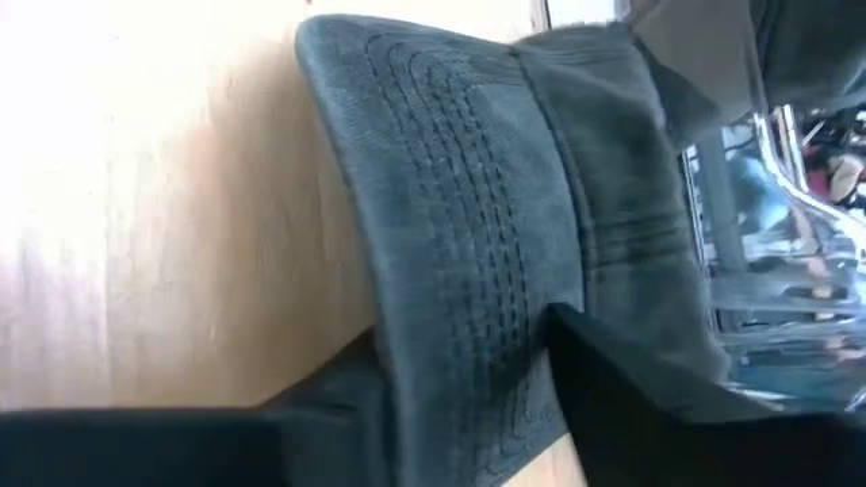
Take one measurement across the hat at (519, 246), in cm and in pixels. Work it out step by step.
Real size ≈ 9.8 cm
Edges: (472, 39), (562, 433)
Size in the image = √((562 − 472)² + (433 − 39)²) = 404 px
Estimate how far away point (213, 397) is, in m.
0.087
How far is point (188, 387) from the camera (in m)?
0.084
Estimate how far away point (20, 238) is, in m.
0.070
